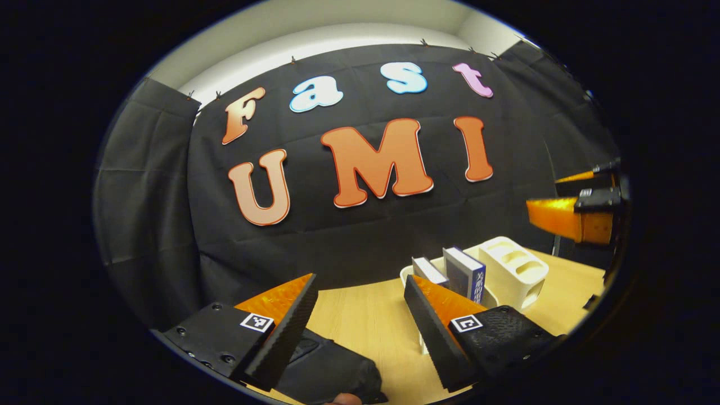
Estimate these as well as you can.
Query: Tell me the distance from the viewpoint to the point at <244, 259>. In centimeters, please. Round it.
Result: Maybe 71 cm.
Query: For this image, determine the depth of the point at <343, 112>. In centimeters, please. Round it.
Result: It's 59 cm away.
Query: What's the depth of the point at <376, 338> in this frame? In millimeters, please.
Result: The camera is 375 mm from the point at <376, 338>.
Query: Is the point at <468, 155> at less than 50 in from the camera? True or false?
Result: True
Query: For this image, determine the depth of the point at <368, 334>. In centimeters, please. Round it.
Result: Around 40 cm.
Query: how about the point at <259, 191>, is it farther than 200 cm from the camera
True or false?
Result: False
